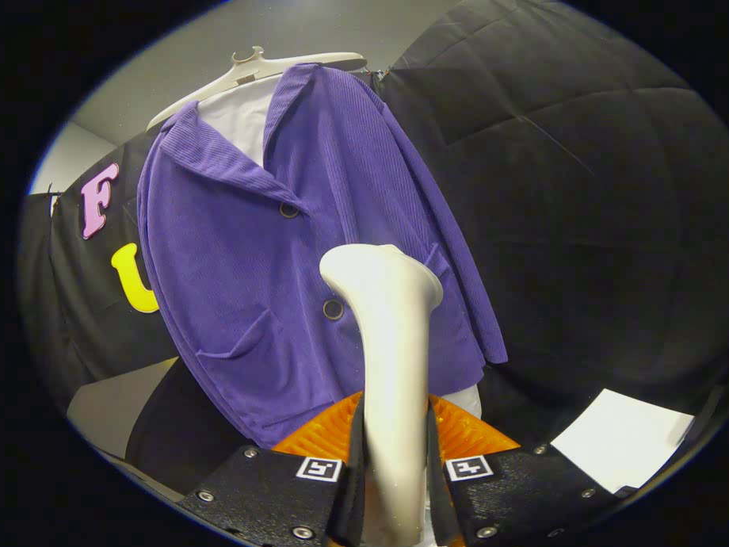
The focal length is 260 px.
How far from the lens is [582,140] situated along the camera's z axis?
32.0 cm

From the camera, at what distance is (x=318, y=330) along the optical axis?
0.896 ft

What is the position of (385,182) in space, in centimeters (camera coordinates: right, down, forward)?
(2.3, -12.4, 29.2)

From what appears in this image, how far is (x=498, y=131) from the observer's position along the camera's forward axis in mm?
508

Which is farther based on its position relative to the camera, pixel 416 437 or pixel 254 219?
pixel 254 219

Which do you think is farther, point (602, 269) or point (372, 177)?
point (602, 269)

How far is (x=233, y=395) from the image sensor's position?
0.273m

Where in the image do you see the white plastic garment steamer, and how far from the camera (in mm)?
[389,361], 115 mm

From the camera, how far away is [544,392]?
618 mm

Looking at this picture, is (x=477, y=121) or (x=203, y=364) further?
(x=477, y=121)

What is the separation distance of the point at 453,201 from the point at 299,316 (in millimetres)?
687

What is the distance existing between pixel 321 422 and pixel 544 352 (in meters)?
0.772

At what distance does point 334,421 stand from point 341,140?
1.049 ft

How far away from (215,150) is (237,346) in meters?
0.263

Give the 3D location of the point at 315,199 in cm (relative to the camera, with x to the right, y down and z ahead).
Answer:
(-5.6, -9.5, 27.7)

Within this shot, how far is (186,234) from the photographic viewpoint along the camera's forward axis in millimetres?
251

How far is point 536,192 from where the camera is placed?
0.491m

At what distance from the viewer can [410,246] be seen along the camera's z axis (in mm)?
298
